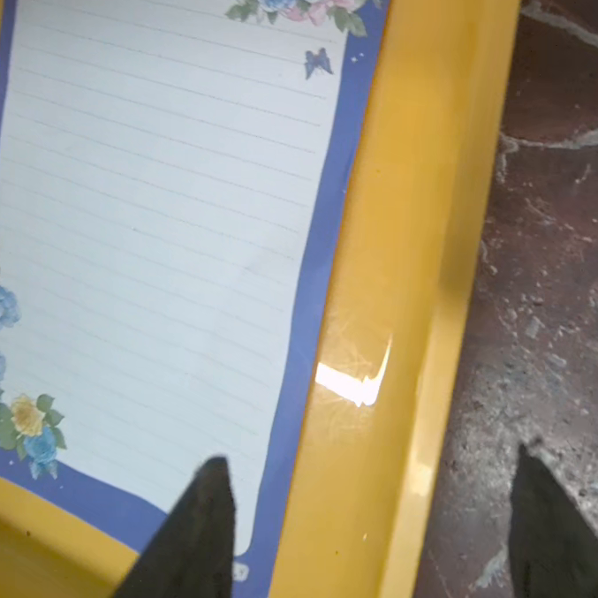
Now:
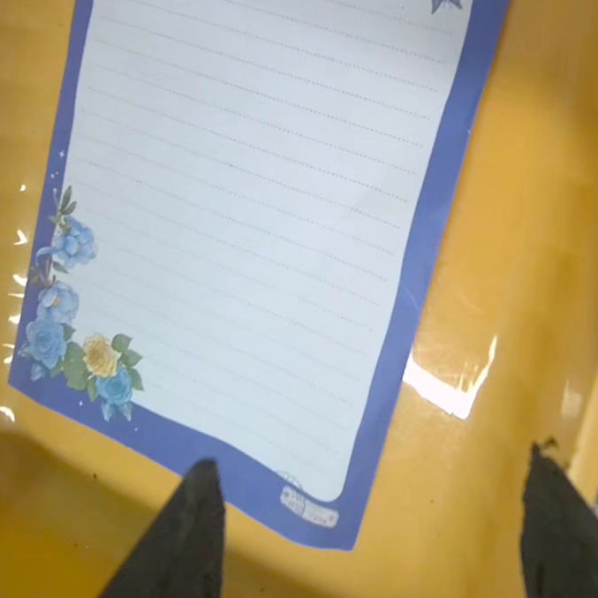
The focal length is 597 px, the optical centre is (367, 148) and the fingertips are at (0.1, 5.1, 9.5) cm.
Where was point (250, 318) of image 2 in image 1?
[159, 376]
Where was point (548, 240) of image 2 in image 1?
[422, 292]
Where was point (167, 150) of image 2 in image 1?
[78, 216]
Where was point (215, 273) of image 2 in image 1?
[126, 333]
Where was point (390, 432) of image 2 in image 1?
[293, 485]
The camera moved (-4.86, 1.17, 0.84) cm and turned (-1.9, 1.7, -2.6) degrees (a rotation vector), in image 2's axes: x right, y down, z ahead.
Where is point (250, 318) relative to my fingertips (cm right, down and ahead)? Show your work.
Match in image 1: (159, 376)
Lens distortion: small
Corrected for the turn = (159, 376) rotated by (1.9, -1.7, 2.6) degrees = (132, 346)
Parallax in x = 132 - 250 = -118 px
Pixels from centre = 132 - 367 = -235 px
Depth = (focal length * move right - pixels from centre * move ahead) / parallax = (597 * (-4.86) - (-235) * 0.84) / (-118) = (-2901.42 - (-197.4)) / (-118) = -2704.02 / (-118) = 22.9 cm
Right of the camera: about -4.5 cm
Down from the camera: about 6.1 cm
Offset = (right, down, depth) - fingertips = (-4.5, 6.1, 22.9) - (0.1, 5.1, 9.5) = (-4.6, 1.0, 13.4) cm
Between the fingers? no
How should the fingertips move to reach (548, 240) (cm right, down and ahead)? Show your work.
Match in image 1: (422, 292)
Lens distortion: small
Corrected for the turn = (422, 292) rotated by (1.9, -1.7, 2.6) degrees = (398, 273)
Parallax in x = 398 - 548 = -150 px
Pixels from centre = 398 - 367 = 31 px
Depth = (focal length * move right - pixels from centre * move ahead) / parallax = (597 * (-4.86) - 31 * 0.84) / (-150) = (-2901.42 - 26.04) / (-150) = -2927.46 / (-150) = 19.5 cm
Right of the camera: about 5.9 cm
Down from the camera: about 2.8 cm
Offset = (right, down, depth) - fingertips = (5.9, 2.8, 19.5) - (0.1, 5.1, 9.5) = (5.8, -2.3, 10.0) cm
Between the fingers? no
